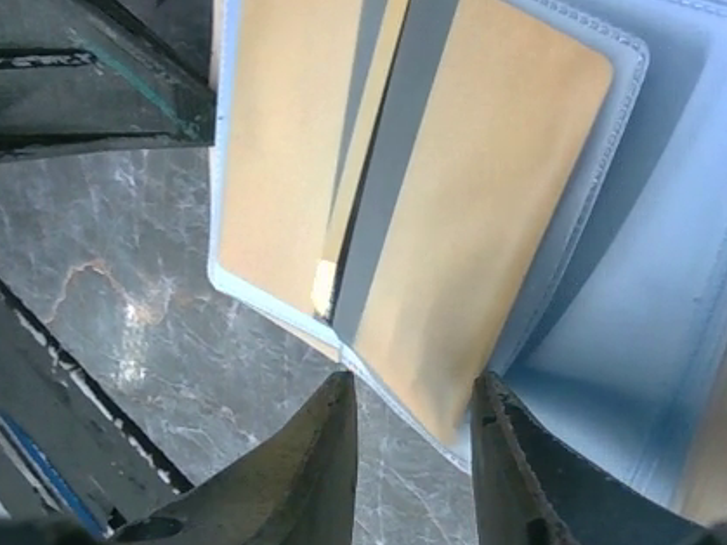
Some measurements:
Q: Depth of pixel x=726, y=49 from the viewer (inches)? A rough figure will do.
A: It's 4 in away.
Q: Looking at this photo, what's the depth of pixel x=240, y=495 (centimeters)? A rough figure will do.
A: Depth: 9 cm.
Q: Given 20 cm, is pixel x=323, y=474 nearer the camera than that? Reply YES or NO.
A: YES
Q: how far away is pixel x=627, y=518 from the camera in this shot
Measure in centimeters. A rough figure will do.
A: Somewhere near 8 cm.
